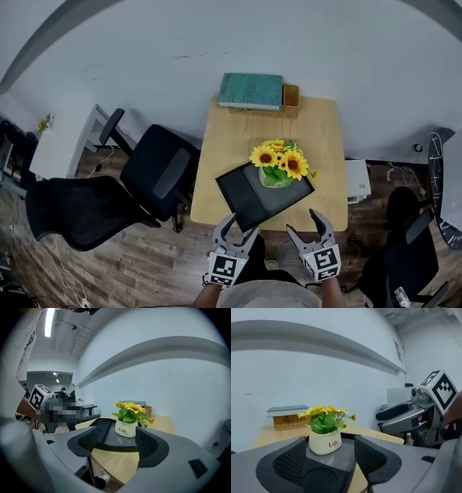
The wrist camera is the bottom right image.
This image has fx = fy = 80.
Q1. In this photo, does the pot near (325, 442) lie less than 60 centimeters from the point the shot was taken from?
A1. yep

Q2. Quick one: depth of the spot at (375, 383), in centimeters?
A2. approx. 131.4 centimeters

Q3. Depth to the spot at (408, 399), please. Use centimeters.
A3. approx. 86.3 centimeters

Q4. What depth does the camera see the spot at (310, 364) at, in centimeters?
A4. approx. 64.4 centimeters

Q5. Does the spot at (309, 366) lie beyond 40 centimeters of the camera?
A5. yep

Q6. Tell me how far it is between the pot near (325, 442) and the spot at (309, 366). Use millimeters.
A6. approx. 640 millimeters

